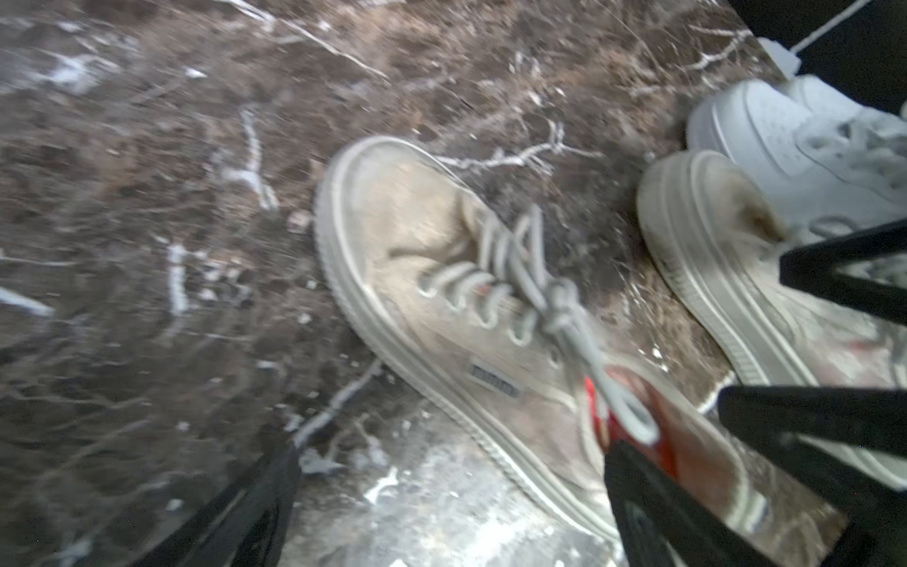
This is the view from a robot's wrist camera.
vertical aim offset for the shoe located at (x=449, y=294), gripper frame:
0.6 inches up.
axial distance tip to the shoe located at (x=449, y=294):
2.5 inches.
